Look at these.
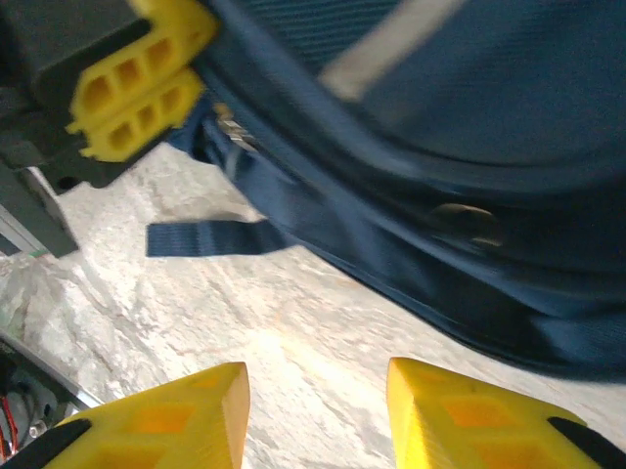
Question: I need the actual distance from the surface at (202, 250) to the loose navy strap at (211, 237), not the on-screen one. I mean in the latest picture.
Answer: I get 12 mm.

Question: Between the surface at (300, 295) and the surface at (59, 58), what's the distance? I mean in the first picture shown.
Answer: They're about 179 mm apart.

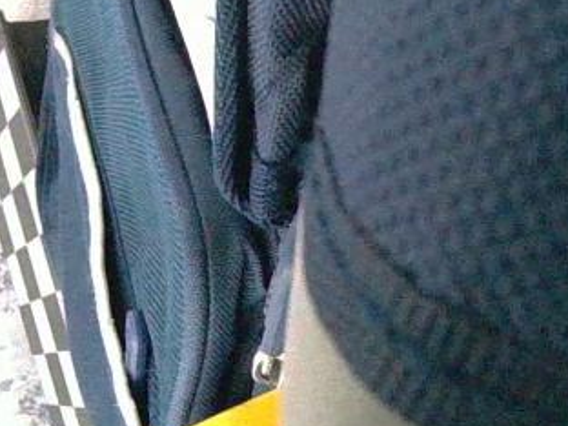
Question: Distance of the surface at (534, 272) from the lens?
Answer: It's about 48 mm away.

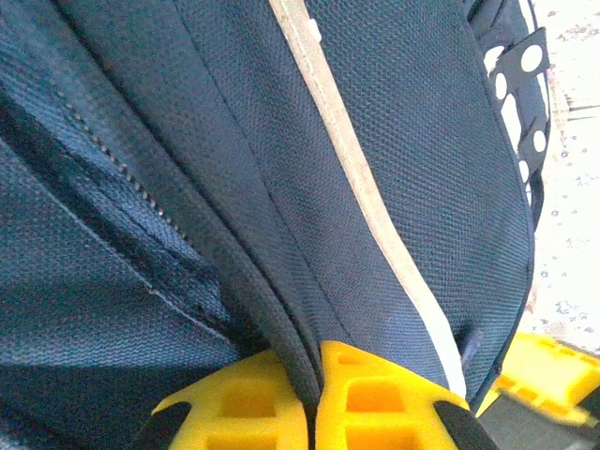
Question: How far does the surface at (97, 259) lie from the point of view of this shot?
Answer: Maybe 66 mm.

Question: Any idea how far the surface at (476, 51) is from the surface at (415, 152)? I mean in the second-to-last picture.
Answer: About 9 mm.

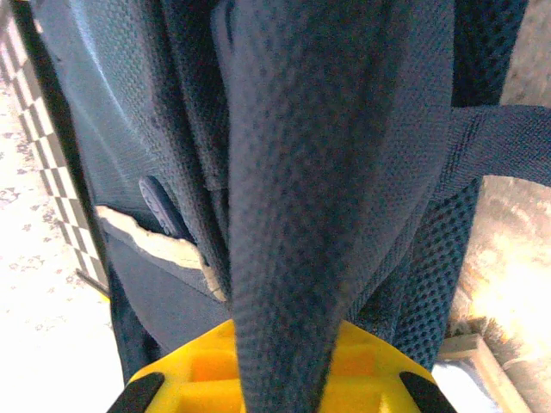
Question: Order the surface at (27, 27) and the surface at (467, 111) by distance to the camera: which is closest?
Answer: Going with the surface at (467, 111).

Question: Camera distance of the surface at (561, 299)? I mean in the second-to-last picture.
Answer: It's about 626 mm away.

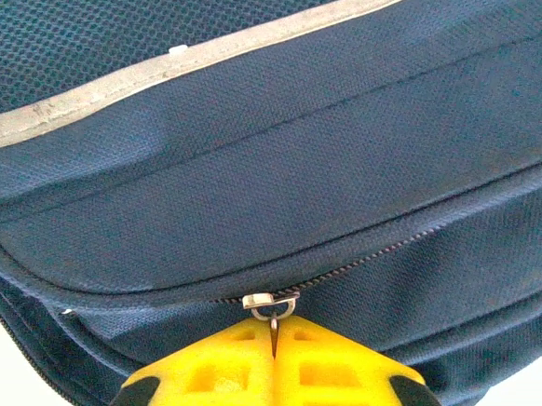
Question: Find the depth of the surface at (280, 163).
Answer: Approximately 91 mm.

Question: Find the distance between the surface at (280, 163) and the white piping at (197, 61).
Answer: ~33 mm

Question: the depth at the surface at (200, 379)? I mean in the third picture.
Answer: 78 mm.

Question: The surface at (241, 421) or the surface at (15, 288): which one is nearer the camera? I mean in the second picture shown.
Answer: Going with the surface at (241, 421).

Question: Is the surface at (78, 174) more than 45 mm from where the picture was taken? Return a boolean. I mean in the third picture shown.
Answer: True

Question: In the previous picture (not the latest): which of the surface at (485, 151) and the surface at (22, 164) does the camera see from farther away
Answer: The surface at (22, 164) is further.

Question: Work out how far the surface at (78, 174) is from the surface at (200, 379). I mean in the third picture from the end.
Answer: Straight line: 48 mm.

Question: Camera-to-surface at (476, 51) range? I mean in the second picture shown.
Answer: It's roughly 47 mm from the lens.

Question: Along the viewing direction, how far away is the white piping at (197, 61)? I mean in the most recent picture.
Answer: About 90 mm from the camera.

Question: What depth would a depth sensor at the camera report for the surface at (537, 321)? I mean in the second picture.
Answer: I'd estimate 49 mm.

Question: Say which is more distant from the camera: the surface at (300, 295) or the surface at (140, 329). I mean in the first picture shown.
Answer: That would be the surface at (140, 329).

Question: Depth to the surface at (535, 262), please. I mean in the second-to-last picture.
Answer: 122 mm, roughly.

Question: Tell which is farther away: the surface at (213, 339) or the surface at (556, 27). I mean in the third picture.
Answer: The surface at (556, 27) is farther.

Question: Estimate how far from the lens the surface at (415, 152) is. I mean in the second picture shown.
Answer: The camera is 52 mm from the surface at (415, 152).

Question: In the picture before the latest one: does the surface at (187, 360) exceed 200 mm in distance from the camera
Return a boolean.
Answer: False

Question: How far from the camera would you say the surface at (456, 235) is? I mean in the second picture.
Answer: Depth: 51 mm.

